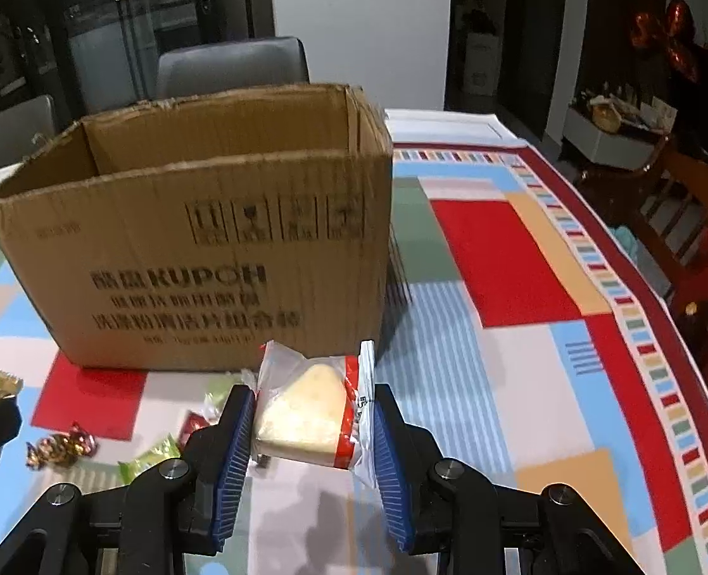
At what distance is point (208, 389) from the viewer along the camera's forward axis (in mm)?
242

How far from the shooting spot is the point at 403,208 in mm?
409

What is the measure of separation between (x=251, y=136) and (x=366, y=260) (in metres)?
0.162

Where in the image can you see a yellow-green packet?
(152, 461)

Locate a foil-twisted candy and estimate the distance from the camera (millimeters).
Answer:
(59, 446), 186 millimeters

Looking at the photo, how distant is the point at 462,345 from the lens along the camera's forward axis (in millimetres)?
280

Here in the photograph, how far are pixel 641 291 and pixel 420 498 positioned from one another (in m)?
0.381

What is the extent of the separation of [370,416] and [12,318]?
0.379 metres

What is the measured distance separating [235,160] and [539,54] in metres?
3.081

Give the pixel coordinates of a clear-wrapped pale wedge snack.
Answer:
(308, 410)

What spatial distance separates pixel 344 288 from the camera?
20.5 centimetres

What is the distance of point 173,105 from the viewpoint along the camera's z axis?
0.841 feet

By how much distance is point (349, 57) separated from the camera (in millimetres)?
1167

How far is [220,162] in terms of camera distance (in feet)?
0.497

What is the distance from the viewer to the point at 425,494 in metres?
0.070

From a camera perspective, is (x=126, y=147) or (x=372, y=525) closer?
(x=372, y=525)

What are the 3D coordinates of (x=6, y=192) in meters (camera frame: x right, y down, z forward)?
(-0.210, -0.060, 0.163)

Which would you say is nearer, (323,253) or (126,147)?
(323,253)

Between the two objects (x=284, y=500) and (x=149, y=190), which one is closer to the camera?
(x=149, y=190)

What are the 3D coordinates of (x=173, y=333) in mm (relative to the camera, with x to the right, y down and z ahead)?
(-110, 28, 220)
